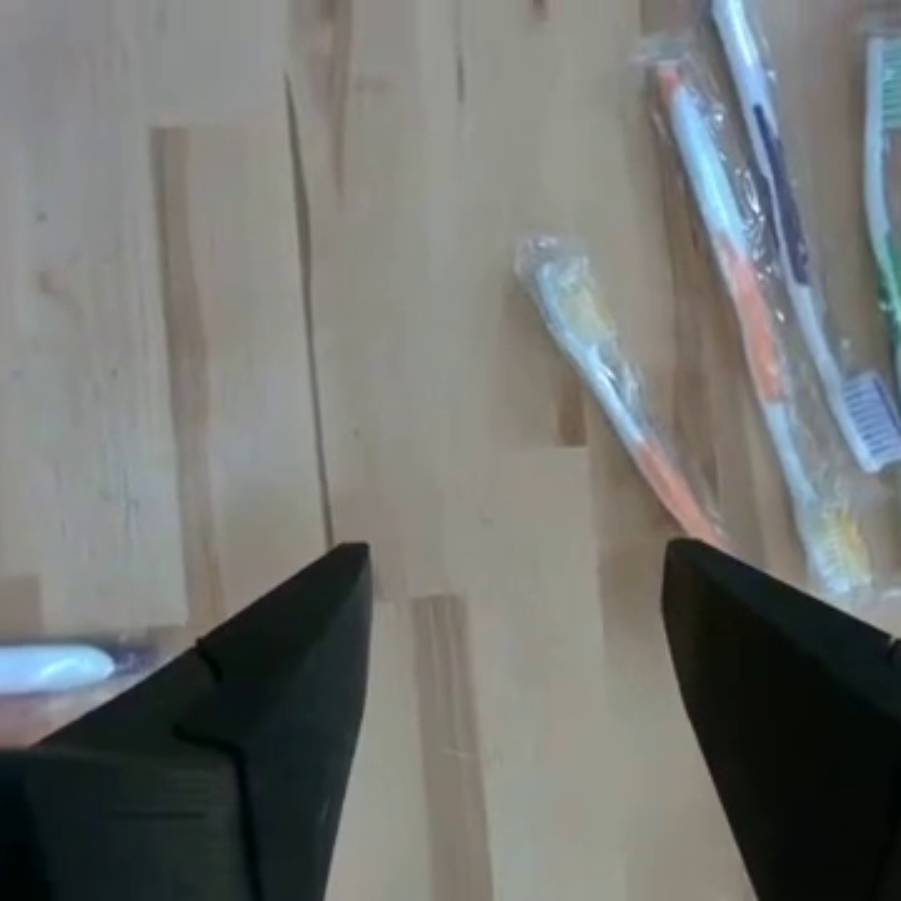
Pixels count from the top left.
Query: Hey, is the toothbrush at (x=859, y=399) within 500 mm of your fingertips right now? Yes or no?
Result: Yes.
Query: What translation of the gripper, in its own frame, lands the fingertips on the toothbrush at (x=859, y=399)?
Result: Right by 119 mm, then down by 23 mm, then forward by 155 mm.
